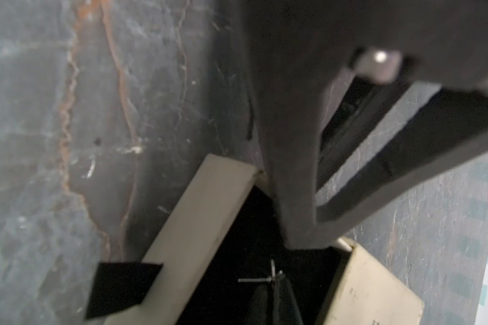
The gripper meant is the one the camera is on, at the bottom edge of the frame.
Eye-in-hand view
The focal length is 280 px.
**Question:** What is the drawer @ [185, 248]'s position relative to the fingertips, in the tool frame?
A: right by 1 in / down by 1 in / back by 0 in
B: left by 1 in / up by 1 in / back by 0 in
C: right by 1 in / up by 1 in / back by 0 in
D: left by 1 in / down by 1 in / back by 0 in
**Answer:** B

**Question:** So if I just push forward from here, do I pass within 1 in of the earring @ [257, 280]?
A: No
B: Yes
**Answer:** B

